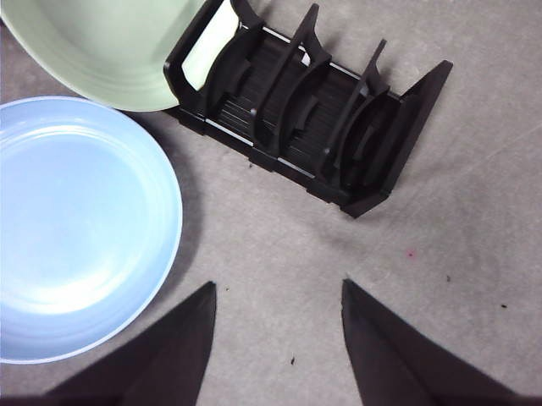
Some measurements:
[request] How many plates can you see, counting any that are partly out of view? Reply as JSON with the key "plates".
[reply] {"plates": 2}
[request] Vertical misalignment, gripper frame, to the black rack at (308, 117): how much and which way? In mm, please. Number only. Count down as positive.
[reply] -19
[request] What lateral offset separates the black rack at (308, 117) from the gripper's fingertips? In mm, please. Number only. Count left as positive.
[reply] -27
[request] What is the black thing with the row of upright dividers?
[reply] A dish rack
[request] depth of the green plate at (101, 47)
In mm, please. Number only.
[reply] 281
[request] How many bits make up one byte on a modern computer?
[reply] Eight bits
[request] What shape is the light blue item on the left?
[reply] It is round.
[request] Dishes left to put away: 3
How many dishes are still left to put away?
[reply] There are 3 dishes left to put away.
